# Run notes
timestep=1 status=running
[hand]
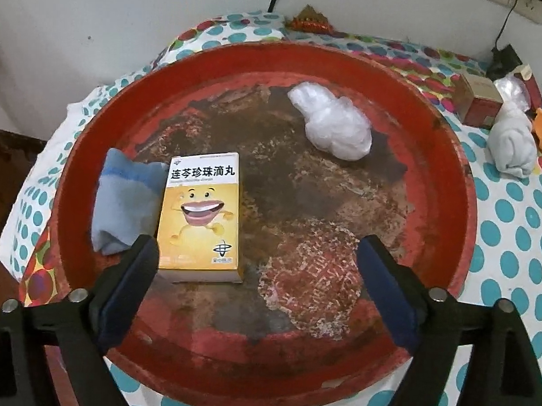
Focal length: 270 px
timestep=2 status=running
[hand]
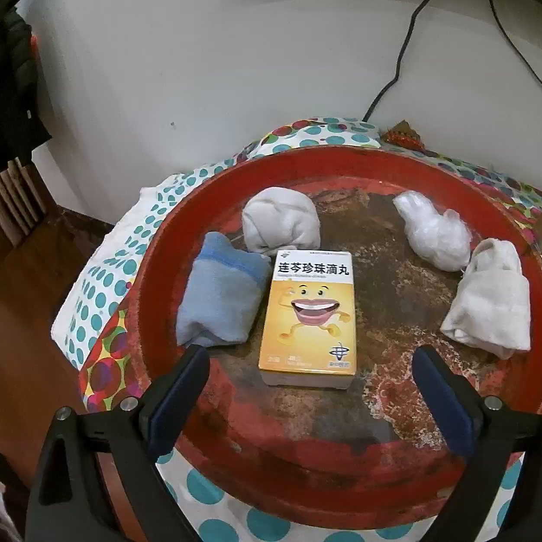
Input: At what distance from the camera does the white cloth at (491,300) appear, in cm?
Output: about 14.4 centimetres
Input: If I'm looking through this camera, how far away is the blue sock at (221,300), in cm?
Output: about 14.9 centimetres
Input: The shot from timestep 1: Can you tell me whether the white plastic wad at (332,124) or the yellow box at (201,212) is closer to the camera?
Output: the yellow box
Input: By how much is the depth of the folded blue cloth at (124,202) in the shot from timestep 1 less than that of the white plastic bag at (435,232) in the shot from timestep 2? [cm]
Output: 2.6 centimetres
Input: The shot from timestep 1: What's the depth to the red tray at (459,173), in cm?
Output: about 16.1 centimetres
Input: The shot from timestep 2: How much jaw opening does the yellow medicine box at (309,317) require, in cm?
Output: about 5.1 centimetres
